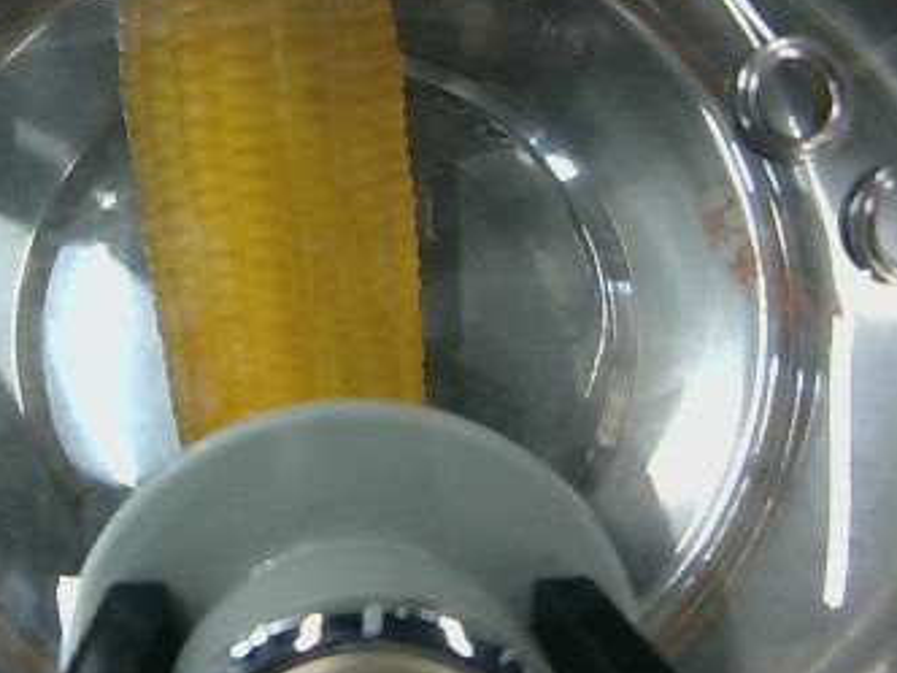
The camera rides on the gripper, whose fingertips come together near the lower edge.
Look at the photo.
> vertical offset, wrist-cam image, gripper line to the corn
70 mm up
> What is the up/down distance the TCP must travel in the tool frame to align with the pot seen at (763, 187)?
52 mm up
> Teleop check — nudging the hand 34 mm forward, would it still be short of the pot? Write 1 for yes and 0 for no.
1
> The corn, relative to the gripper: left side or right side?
left
